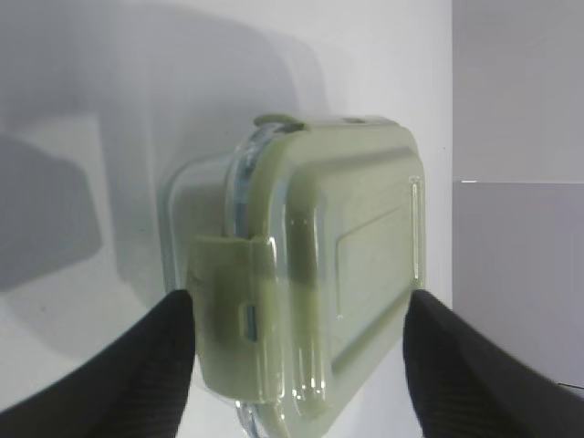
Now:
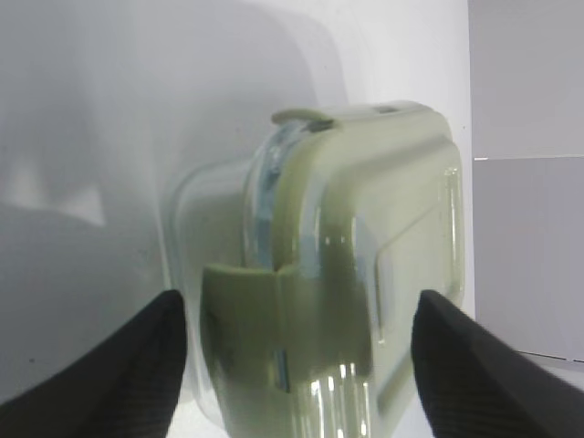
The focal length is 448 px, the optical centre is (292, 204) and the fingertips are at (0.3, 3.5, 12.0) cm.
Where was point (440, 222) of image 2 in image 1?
[402, 222]
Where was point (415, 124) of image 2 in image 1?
[380, 135]
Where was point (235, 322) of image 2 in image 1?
[214, 281]
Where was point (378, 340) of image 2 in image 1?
[336, 314]
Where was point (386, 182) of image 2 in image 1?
[347, 179]
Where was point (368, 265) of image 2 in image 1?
[328, 247]
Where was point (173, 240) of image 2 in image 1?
[166, 221]
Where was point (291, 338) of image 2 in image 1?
[257, 294]
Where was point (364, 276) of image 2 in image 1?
[323, 254]
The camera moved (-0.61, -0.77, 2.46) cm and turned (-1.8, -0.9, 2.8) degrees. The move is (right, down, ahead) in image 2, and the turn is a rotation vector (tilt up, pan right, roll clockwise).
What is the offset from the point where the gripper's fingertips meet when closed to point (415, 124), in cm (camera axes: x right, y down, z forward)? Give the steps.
Match in image 1: (380, 135)
Lens distortion: small
With the camera's turn undone = (380, 135) rotated by (1.8, 0.9, -2.8) degrees = (384, 116)
Parallax in x = 384 - 415 = -31 px
Pixels from centre = 384 - 292 = 92 px
Depth = (focal length × move right - pixels from centre × move ahead) / parallax = (448 × (-0.61) - 92 × 2.46) / (-31) = (-273.28 - 226.32) / (-31) = -499.6 / (-31) = 16.1 cm
Right of the camera = (x - centre x) × depth / focal length = (415 - 292) × 16.1 / 448 = 4.4 cm
Down from the camera = (y - centre y) × depth / focal length = (124 - 204) × 16.1 / 448 = -2.9 cm
Offset = (right, down, depth) - fingertips = (4.4, -2.9, 16.1) - (0.3, 3.5, 12.0) = (4.1, -6.4, 4.1) cm
Between the fingers? no
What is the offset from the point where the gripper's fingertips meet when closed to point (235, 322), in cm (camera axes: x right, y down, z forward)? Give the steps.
Match in image 1: (214, 281)
Lens distortion: small
With the camera's turn undone = (214, 281) rotated by (1.8, 0.9, -2.8) degrees = (225, 270)
Parallax in y = 270 - 322 = -52 px
Pixels from centre = 270 - 204 = 66 px
Depth = (focal length × move down - pixels from centre × move ahead) / parallax = (448 × (-0.77) - 66 × 2.46) / (-52) = (-344.96 - 162.36) / (-52) = -507.32 / (-52) = 9.8 cm
Right of the camera = (x - centre x) × depth / focal length = (235 - 292) × 9.8 / 448 = -1.2 cm
Down from the camera = (y - centre y) × depth / focal length = (322 - 204) × 9.8 / 448 = 2.6 cm
Offset = (right, down, depth) - fingertips = (-1.2, 2.6, 9.8) - (0.3, 3.5, 12.0) = (-1.5, -0.9, -2.2) cm
Between the fingers? maybe
